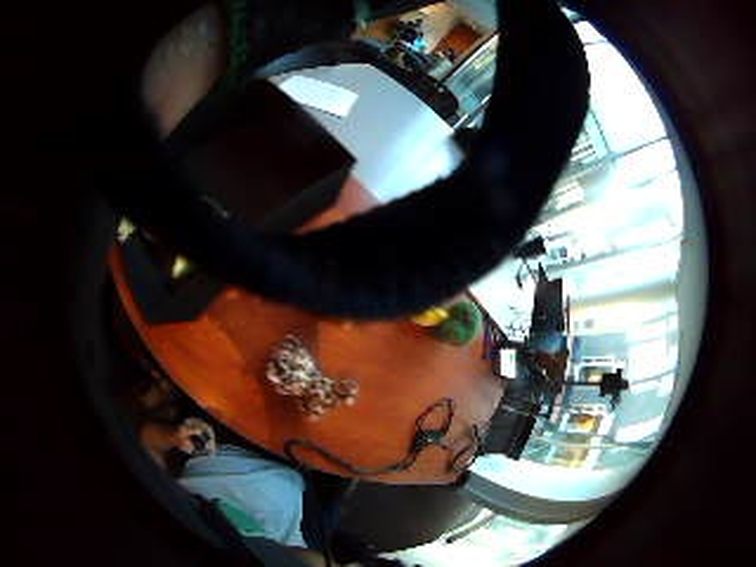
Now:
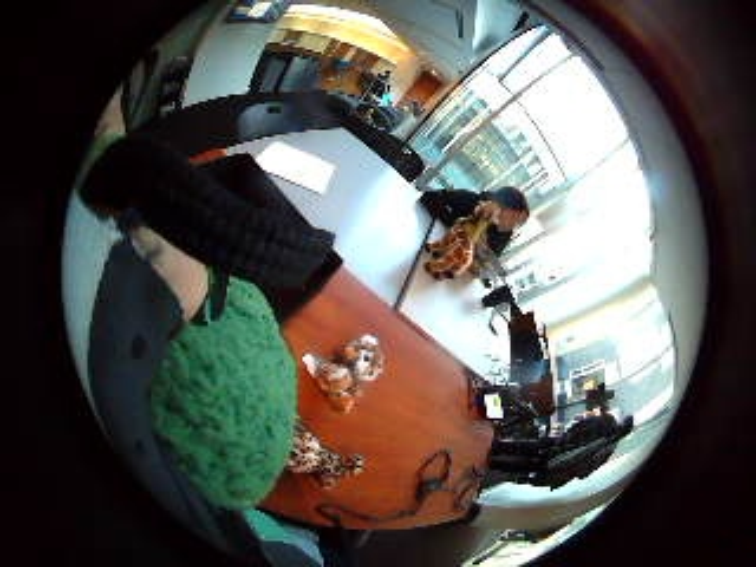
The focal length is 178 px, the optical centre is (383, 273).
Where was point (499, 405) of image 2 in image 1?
[514, 362]
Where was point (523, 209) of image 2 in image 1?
[562, 159]
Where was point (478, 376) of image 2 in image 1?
[497, 328]
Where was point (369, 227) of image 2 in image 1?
[394, 152]
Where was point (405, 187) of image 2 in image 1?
[436, 121]
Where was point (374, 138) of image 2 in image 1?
[404, 75]
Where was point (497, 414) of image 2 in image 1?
[509, 372]
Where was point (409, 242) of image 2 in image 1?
[438, 173]
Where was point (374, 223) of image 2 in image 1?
[400, 148]
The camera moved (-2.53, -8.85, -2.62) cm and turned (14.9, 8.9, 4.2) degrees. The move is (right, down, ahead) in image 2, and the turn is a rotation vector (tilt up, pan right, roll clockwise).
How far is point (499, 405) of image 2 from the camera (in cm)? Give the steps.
Match in image 1: (514, 362)
Lens distortion: too large to triangulate
Depth ≈ 48.9 cm
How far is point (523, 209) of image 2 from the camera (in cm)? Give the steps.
Match in image 1: (562, 159)
Lens distortion: too large to triangulate
Depth ≈ 68.3 cm
